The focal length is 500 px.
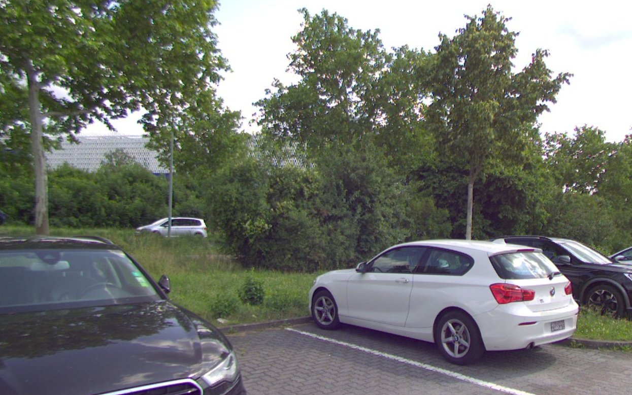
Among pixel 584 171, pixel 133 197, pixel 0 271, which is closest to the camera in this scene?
pixel 0 271

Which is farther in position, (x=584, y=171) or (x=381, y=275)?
(x=584, y=171)

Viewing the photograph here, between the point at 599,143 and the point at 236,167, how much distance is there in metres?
40.1

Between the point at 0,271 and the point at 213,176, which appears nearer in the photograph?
the point at 0,271

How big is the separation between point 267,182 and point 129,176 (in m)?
43.6

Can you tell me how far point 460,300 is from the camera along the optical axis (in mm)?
5732

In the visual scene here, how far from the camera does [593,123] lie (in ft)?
156

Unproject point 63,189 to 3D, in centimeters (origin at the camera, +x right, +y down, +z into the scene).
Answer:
(-2165, -59, 4623)

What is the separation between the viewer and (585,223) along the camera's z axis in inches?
1028

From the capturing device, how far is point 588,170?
43.6 m

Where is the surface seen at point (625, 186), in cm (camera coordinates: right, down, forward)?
(2902, -110, 4486)

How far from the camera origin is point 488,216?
69.6ft

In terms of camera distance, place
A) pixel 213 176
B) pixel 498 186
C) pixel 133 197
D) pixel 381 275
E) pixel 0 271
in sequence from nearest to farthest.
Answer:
pixel 0 271 < pixel 381 275 < pixel 213 176 < pixel 498 186 < pixel 133 197

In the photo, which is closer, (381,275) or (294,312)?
(381,275)

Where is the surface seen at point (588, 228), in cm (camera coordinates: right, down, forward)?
(1482, 159, 2609)

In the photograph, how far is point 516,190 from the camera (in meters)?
19.1

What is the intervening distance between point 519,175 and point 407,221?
15.6 feet

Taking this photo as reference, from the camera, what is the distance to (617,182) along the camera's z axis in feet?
146

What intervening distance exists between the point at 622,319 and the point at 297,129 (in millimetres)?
23709

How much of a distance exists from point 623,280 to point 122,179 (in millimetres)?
52574

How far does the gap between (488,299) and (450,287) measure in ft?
1.88

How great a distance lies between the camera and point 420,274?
6.37m

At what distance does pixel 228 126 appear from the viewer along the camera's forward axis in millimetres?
41609
